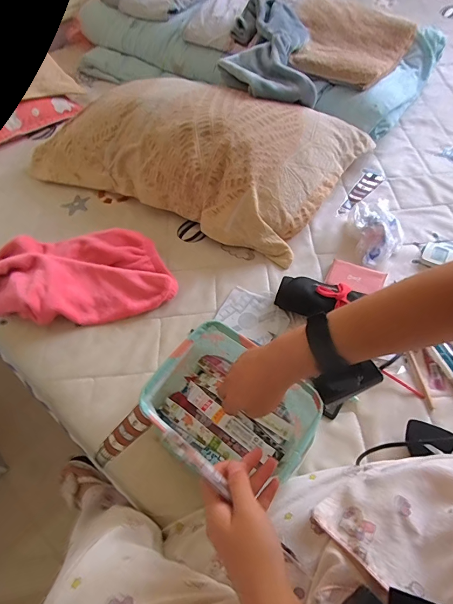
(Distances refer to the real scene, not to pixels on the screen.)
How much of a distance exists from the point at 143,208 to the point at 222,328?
1.474 feet

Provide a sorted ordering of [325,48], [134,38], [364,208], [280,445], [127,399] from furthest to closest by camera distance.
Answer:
[134,38] → [325,48] → [364,208] → [127,399] → [280,445]

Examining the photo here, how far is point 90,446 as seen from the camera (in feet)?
1.78

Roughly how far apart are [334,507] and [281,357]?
6.71 inches

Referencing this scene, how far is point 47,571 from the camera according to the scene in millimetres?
1062

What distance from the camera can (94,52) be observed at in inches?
46.97

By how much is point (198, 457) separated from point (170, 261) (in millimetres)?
495

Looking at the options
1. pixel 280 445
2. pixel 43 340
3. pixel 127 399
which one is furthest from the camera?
pixel 43 340

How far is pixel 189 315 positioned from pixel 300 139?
1.410ft

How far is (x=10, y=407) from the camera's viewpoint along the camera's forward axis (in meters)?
1.07

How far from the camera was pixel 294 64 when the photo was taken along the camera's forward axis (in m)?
0.87

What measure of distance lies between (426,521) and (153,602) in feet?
0.88

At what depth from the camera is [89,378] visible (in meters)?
0.60

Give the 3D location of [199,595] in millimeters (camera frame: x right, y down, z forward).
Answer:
(-25, 273, 329)

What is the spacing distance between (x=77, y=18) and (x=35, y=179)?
715 millimetres

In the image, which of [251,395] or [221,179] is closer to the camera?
[251,395]

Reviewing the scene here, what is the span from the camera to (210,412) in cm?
52.4

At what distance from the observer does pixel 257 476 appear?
0.36 metres

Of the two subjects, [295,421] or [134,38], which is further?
[134,38]

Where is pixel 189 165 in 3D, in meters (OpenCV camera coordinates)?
(-0.076, -0.277, 0.716)

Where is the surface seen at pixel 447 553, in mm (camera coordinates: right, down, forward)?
(200, 226, 319)

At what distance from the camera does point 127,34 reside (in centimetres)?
110.5

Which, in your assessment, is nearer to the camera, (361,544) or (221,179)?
(361,544)
